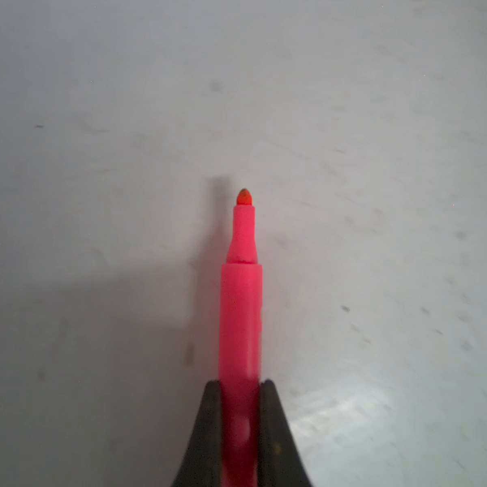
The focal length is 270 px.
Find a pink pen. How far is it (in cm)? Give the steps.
Position in the image: (241, 271)
Edges: (219, 337), (260, 338)
Span in the image = sqrt((260 - 219)^2 + (338 - 337)^2) = 41 px
True span ≈ 1.4 cm
Distance = focal length * true span / span in the image = 270 * 1.4 / 41 = 9.2 cm
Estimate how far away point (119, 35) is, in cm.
11.8
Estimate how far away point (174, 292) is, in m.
0.108
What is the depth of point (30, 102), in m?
0.108
